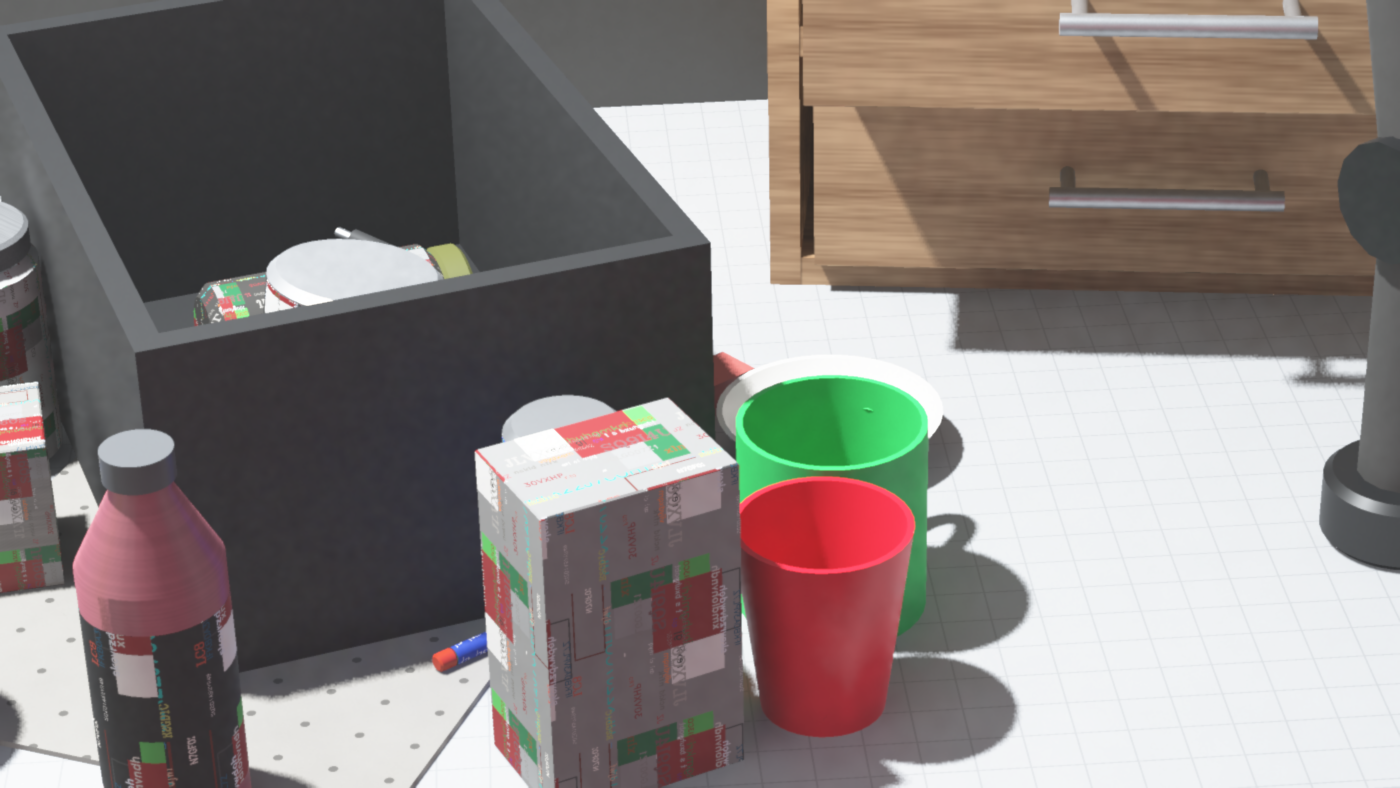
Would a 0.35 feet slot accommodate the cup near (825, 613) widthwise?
yes
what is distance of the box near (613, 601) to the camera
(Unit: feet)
about 4.3 feet
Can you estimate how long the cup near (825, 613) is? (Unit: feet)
about 0.4 feet
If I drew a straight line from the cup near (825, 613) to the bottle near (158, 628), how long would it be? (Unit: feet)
about 0.9 feet
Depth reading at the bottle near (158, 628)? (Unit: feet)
about 4.2 feet
